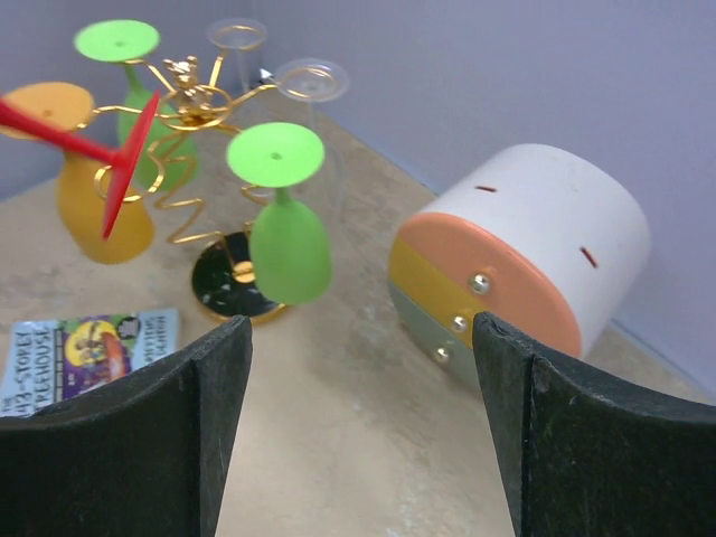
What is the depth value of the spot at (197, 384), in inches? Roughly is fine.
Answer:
The camera is 4 in from the spot at (197, 384).
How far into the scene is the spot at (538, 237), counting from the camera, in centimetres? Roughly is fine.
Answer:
About 38 cm.
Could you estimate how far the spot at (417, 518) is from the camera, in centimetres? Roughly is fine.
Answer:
The spot at (417, 518) sits about 48 cm away.
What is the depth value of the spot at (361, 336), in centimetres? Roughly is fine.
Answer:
Depth: 60 cm.
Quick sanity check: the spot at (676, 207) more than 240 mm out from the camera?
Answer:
yes
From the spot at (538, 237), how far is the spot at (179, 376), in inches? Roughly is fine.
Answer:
About 14 in apart.
